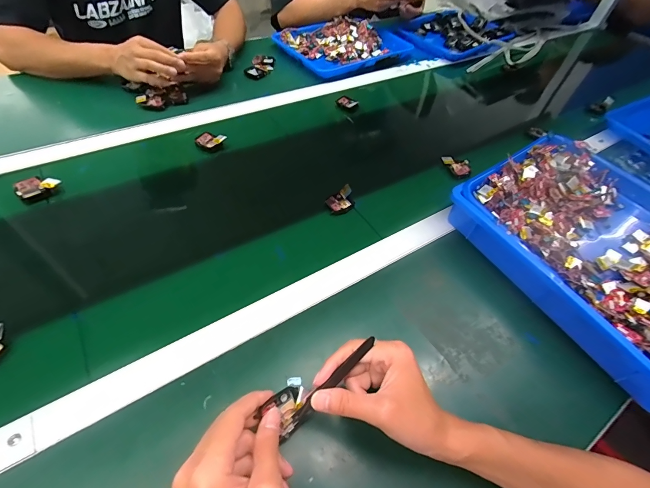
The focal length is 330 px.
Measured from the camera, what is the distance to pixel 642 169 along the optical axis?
2.344 feet

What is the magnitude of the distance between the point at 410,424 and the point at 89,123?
2.835 ft

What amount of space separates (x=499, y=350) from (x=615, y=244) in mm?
253

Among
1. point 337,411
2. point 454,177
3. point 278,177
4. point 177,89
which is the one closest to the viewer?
point 337,411

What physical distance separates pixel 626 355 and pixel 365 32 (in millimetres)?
897

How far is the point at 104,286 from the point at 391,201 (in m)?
0.784

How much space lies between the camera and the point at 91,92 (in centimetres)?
71.3

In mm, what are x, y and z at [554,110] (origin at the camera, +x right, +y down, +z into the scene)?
(1021, -595, 1484)

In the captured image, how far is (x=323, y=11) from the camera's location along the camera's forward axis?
945mm

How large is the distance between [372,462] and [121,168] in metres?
0.905

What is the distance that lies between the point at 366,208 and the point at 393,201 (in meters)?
0.074

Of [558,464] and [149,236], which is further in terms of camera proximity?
[149,236]

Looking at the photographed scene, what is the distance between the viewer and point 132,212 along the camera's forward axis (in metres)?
0.953

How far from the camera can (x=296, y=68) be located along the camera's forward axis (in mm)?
815

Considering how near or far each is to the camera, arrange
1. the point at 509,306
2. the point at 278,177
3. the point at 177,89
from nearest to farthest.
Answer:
the point at 509,306, the point at 177,89, the point at 278,177

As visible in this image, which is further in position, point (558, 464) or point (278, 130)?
point (278, 130)

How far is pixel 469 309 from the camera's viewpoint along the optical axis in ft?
1.500

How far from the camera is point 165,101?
0.657m

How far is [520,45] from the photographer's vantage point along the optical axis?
105.8cm

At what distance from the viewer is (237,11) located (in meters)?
0.861

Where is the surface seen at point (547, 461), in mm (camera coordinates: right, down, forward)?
(201, 196, 301)

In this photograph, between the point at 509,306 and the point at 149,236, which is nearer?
the point at 509,306

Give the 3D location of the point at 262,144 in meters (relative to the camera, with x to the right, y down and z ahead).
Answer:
(-0.147, -0.233, 0.783)
